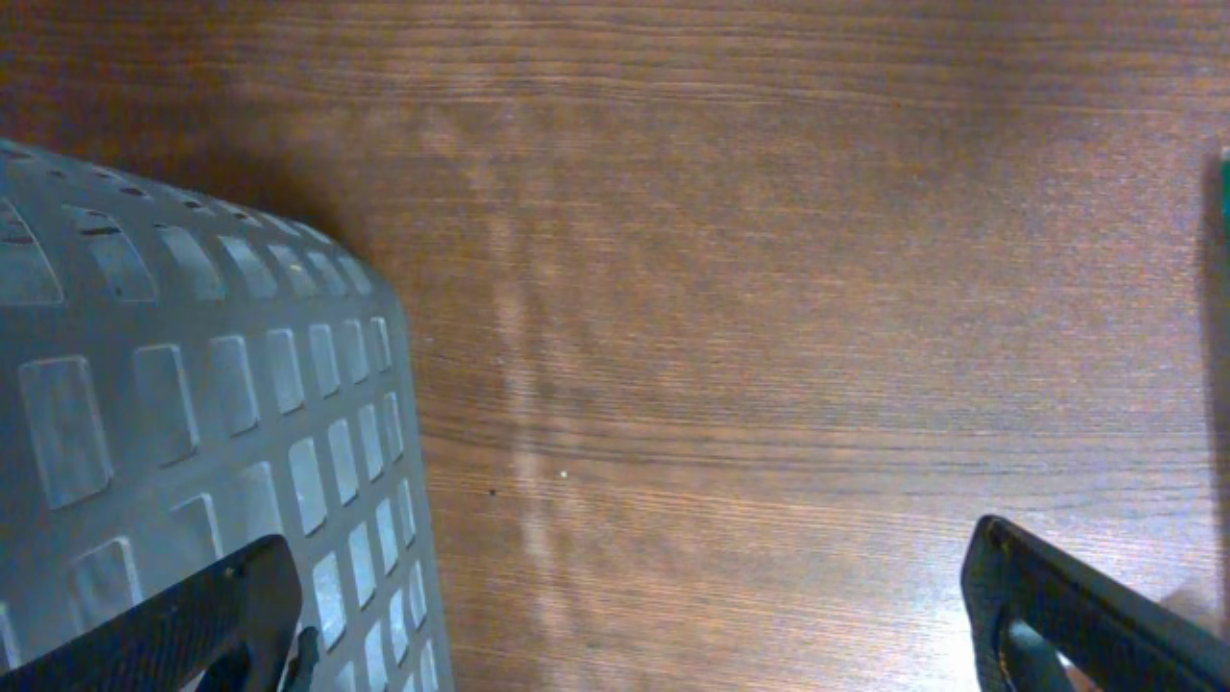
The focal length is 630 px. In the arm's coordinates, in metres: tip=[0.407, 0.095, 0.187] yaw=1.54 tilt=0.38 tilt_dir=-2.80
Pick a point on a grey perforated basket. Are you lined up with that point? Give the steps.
Grey perforated basket: at (212, 429)
Going straight down, the gripper lands at: (676, 377)
Offset right in the picture ≈ -0.102 m
Offset up in the picture ≈ 0.008 m (measured in the arm's xy plane; from this camera angle, the point appears below the landing spot)
Picture right, in the arm's axes = (cos(yaw), sin(yaw)) = (cos(1.54), sin(1.54)) = (0.031, 1.000)
Picture up, in the arm's axes = (-sin(yaw), cos(yaw)) = (-1.000, 0.031)
Move = offset right × picture right + offset up × picture up = -0.102 × (0.031, 1.000) + 0.008 × (-1.000, 0.031) = (-0.011, -0.102) m
Target = tip + move = (0.407, 0.095) + (-0.011, -0.102) = (0.396, -0.007) m
Length of the move = √((-0.011)² + (-0.102)²) = 0.103 m
Lined up (within 0.02 m)? 0.103 ≥ 0.02, so no
